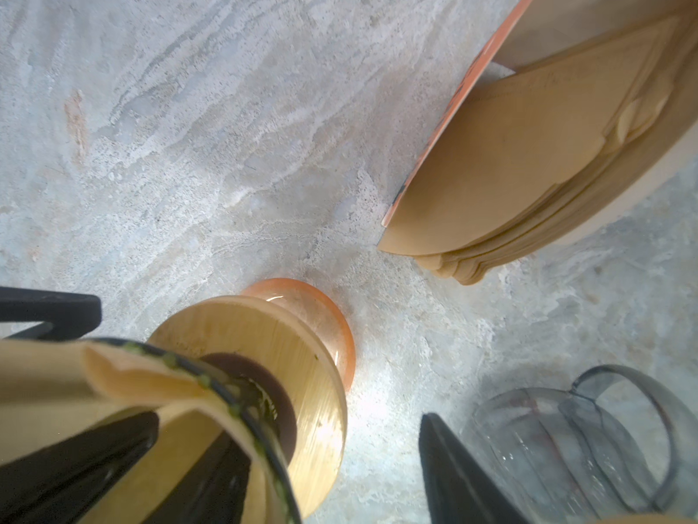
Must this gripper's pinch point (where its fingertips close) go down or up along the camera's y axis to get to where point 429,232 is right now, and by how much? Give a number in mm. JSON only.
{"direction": "up", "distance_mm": 67}

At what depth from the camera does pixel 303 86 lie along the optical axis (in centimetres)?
20.5

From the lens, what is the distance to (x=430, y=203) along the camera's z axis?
178 millimetres

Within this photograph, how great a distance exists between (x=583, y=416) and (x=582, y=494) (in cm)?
4.6

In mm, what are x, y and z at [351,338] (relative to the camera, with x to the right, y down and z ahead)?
(1, 53, 215)

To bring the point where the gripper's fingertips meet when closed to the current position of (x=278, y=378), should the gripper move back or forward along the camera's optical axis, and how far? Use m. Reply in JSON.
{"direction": "forward", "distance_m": 0.025}

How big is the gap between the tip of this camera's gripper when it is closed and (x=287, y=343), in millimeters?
37

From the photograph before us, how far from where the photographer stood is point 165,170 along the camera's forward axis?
0.738 feet

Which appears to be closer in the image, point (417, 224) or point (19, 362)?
point (19, 362)

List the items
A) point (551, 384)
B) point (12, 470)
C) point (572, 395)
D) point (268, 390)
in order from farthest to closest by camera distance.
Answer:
point (551, 384) → point (572, 395) → point (268, 390) → point (12, 470)

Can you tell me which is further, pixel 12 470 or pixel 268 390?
pixel 268 390

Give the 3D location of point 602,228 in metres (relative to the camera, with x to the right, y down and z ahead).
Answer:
(0.158, -0.020, 0.191)

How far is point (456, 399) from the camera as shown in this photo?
0.213m

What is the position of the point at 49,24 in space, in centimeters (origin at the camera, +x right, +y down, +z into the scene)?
(-24.3, -18.1, 22.6)

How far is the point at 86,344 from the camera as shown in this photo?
0.063 m

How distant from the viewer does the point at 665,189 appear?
7.27 inches

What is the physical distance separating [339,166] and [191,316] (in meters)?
0.135

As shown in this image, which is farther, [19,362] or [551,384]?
[551,384]

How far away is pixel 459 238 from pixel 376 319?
86mm

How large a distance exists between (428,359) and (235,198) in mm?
181

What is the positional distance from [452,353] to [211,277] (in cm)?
18.9

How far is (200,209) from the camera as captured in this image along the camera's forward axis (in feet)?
0.736

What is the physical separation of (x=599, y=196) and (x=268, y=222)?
18.6 centimetres

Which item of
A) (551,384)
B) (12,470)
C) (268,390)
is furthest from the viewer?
(551,384)

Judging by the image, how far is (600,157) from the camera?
0.362ft

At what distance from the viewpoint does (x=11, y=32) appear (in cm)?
23.1

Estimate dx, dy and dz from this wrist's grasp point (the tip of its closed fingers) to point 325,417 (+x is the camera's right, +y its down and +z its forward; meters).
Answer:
(-0.004, 0.008, 0.024)
